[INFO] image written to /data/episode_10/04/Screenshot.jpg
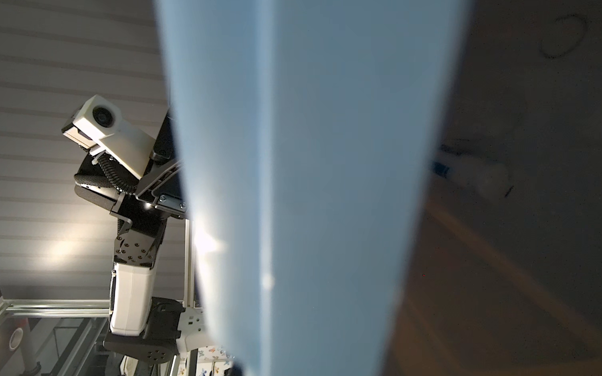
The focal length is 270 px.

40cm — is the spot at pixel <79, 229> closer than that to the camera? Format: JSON {"value": false}
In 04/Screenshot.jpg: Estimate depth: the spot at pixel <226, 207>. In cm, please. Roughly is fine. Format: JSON {"value_cm": 7}
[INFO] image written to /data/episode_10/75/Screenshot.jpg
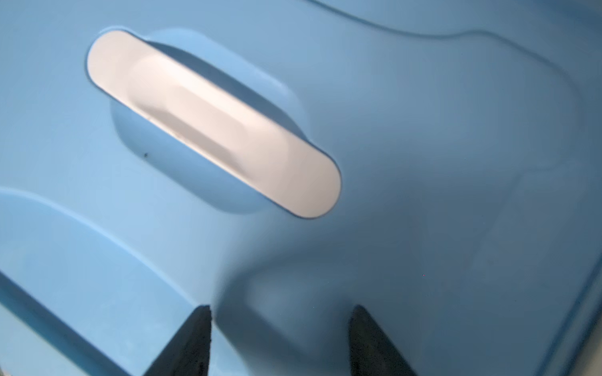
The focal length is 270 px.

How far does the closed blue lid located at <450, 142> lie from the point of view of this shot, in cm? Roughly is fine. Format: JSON {"value_cm": 10}
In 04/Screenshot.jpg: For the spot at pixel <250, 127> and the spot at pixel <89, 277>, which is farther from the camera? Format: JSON {"value": "spot at pixel <89, 277>"}
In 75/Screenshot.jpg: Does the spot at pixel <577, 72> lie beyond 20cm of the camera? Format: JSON {"value": false}
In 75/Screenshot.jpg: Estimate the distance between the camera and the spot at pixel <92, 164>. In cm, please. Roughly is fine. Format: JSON {"value_cm": 10}
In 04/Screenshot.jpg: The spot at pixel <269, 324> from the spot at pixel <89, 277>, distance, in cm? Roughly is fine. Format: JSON {"value_cm": 99}
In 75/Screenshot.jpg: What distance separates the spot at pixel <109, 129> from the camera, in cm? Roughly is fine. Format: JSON {"value_cm": 10}
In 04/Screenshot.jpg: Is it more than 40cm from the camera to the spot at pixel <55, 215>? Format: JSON {"value": true}
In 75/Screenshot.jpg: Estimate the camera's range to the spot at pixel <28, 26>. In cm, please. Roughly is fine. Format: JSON {"value_cm": 10}
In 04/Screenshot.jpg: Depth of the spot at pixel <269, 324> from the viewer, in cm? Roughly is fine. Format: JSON {"value_cm": 7}
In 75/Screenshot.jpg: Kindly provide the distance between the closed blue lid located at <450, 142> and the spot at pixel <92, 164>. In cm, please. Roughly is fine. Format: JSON {"value_cm": 14}
